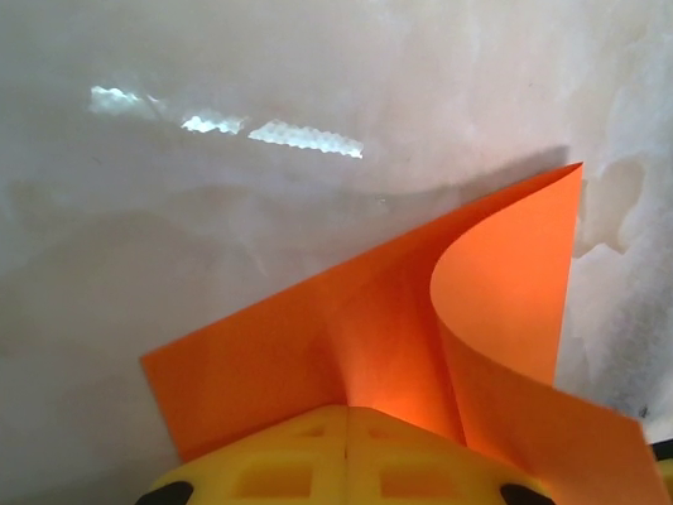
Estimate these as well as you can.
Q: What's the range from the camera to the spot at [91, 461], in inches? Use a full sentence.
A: Measured from the camera, the spot at [91, 461] is 2.7 in away.
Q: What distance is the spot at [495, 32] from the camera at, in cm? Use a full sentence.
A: In this image, the depth of the spot at [495, 32] is roughly 8.5 cm.
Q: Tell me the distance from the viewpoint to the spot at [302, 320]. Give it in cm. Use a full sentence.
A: Looking through the camera, the spot at [302, 320] is about 7.9 cm away.
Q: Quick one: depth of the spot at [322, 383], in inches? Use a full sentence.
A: Along the camera's viewing axis, the spot at [322, 383] is 3.3 in out.
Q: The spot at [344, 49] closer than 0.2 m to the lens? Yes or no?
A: Yes
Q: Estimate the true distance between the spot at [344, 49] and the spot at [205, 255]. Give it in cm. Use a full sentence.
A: The segment joining the spot at [344, 49] and the spot at [205, 255] has a length of 3.4 cm.
